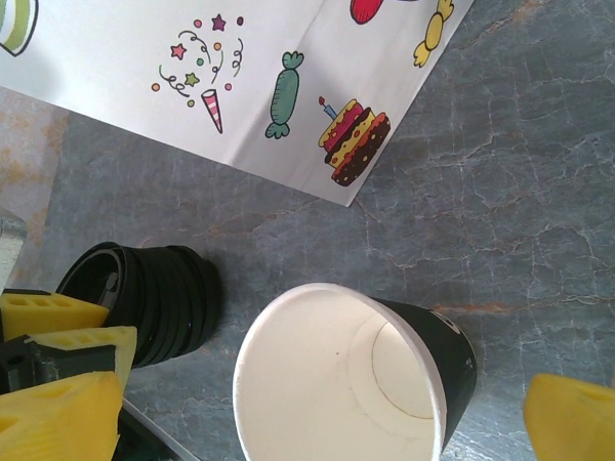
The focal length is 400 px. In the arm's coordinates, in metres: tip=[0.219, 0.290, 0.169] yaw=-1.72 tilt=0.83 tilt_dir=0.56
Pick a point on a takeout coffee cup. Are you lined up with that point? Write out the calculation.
Takeout coffee cup: pixel (339, 389)
Spot straight below the gripper: (438, 356)
Offset right in the picture ≈ -0.063 m
Offset up in the picture ≈ -0.025 m
Picture right, in the arm's axes = (cos(yaw), sin(yaw)) = (cos(-1.72), sin(-1.72)) = (-0.149, -0.989)
Picture up, in the arm's axes = (-sin(yaw), cos(yaw)) = (0.989, -0.149)
Move = offset right × picture right + offset up × picture up = -0.063 × (-0.149, -0.989) + (-0.025) × (0.989, -0.149) = (-0.015, 0.066) m
Target = tip + move = (0.219, 0.290) + (-0.015, 0.066) = (0.204, 0.356) m
Distance to move = √((-0.015)² + 0.066²) = 0.068 m
Lined up (within 0.02 m)? 0.068 ≥ 0.02, so no
